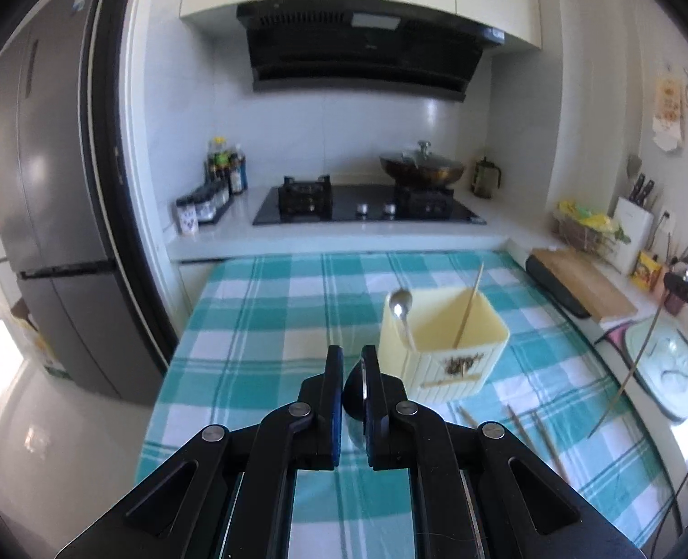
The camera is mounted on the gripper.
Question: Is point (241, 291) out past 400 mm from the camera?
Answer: Yes

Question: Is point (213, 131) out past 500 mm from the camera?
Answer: Yes

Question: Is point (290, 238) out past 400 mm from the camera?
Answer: Yes

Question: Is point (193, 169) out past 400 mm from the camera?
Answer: Yes

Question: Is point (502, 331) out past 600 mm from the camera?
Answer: No

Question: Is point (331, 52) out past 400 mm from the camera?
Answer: Yes

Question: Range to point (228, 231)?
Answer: 751 mm

